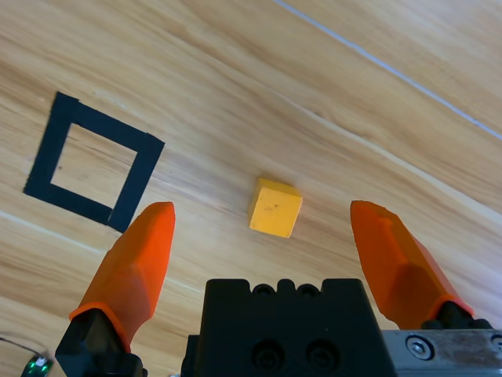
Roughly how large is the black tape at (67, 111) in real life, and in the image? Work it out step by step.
Actual size: about 10.1 cm
Edges: (40, 142), (146, 184)
Apparent size = sqrt((146 - 40)^2 + (184 - 142)^2) = 114 px
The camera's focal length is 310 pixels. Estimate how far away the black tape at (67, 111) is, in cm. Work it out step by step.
Depth = focal length * actual size / apparent size = 310 * 10.1 / 114 = 27.5 cm
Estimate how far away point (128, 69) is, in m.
0.268
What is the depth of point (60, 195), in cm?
29.4
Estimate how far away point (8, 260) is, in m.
0.308
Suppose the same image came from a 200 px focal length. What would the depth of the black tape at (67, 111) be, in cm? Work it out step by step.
Depth = focal length * actual size / apparent size = 200 * 10.1 / 114 = 17.7 cm
